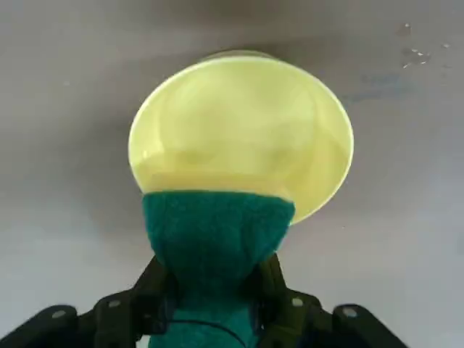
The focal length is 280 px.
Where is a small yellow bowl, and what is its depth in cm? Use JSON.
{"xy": [242, 121], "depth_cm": 17.6}
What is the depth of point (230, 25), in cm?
14.7
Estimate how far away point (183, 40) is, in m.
0.15
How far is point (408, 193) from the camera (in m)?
0.23
